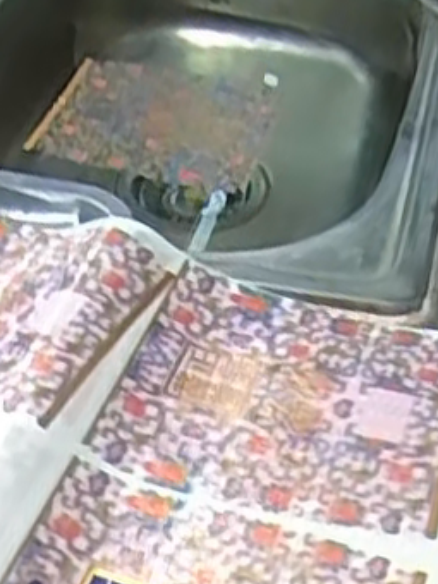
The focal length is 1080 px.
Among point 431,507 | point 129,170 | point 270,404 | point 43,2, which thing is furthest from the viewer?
point 43,2

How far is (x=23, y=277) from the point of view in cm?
52.2

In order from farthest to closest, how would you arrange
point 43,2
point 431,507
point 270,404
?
1. point 43,2
2. point 270,404
3. point 431,507

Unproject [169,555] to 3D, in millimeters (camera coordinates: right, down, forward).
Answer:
(-19, 100, 405)

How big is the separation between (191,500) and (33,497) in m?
0.064

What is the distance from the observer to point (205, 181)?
72.3 centimetres

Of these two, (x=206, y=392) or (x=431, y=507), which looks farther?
(x=206, y=392)

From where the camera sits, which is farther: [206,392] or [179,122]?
[179,122]

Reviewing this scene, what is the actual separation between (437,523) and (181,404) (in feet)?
0.395

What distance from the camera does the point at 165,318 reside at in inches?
19.68

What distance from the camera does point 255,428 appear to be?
0.459m

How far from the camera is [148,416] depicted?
45.9 centimetres

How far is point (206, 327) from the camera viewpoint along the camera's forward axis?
508 millimetres

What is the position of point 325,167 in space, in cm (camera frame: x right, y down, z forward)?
(6.9, -8.0, 73.4)

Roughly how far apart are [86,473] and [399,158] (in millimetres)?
293

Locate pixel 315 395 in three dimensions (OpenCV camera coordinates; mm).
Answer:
(42, 45, 472)

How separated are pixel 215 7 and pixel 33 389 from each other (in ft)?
1.960

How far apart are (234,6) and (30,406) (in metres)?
0.638

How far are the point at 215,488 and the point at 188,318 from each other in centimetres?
10.1

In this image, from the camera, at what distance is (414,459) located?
1.440ft

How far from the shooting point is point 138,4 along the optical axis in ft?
3.062

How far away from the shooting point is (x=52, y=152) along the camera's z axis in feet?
2.365

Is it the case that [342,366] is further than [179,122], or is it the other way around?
[179,122]
